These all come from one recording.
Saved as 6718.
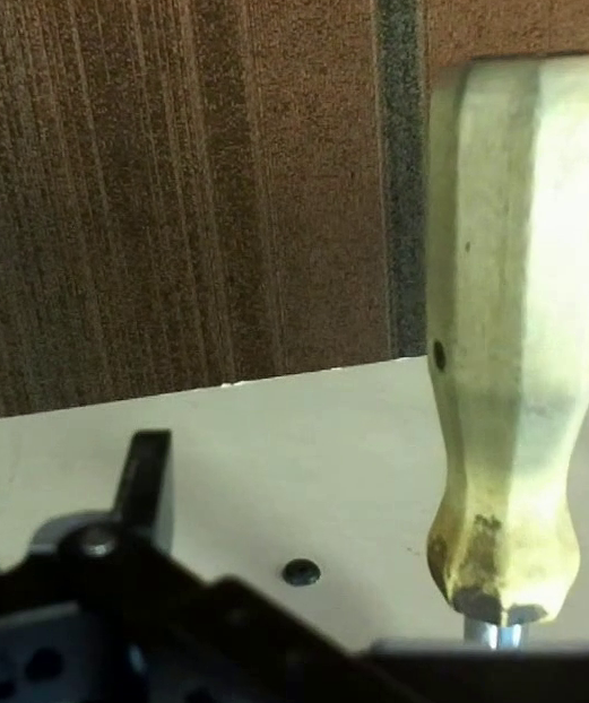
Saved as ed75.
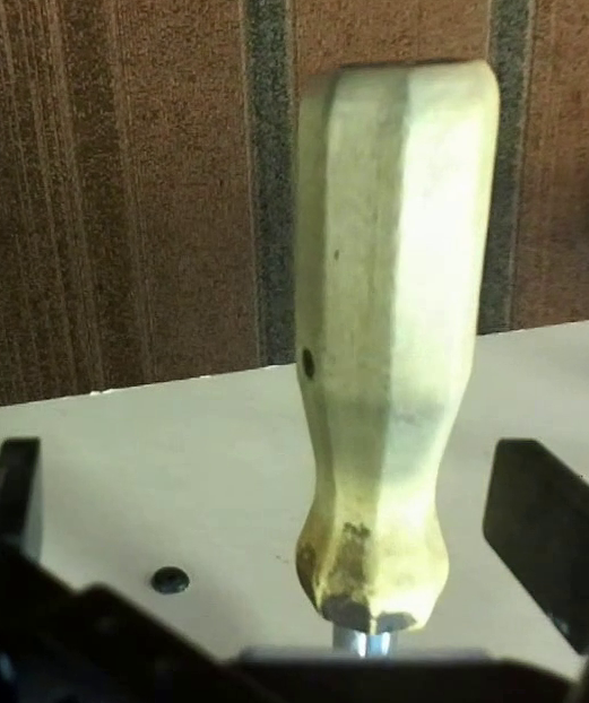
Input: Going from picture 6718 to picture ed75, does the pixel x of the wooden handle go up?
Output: no
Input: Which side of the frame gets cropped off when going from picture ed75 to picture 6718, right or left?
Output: right
